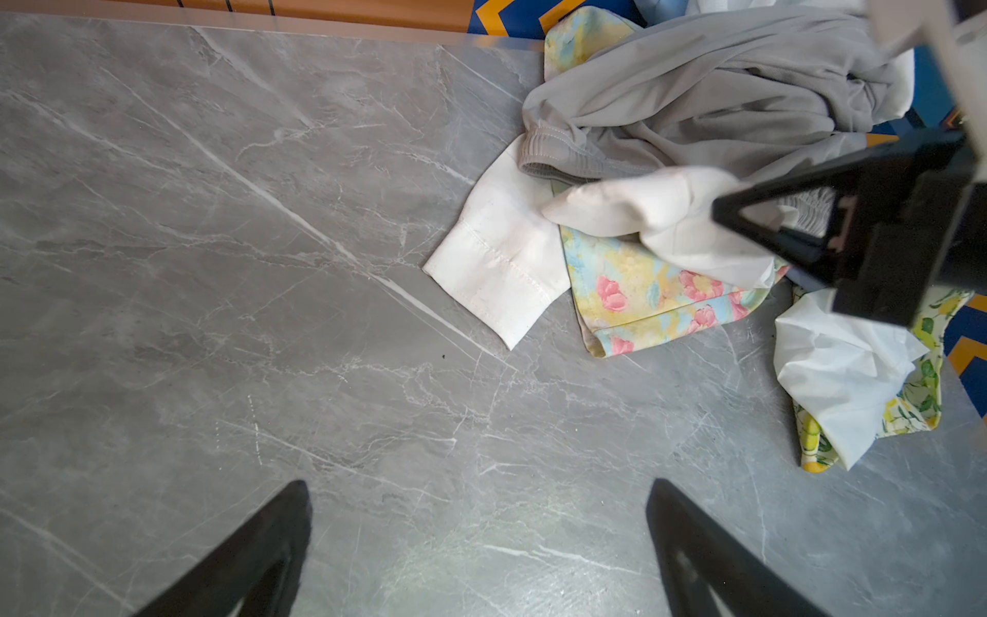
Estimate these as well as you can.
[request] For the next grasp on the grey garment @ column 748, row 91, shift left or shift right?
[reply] right
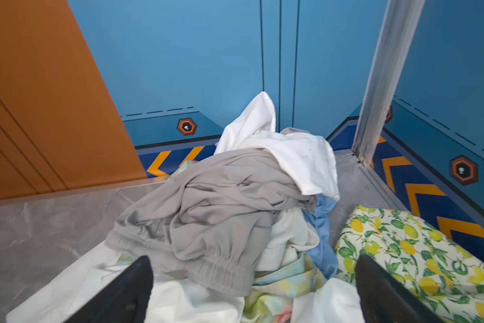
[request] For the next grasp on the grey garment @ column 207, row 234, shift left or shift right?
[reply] left
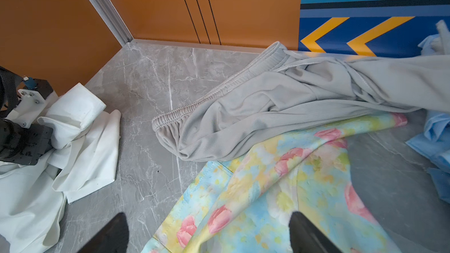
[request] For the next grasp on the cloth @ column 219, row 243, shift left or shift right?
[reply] right
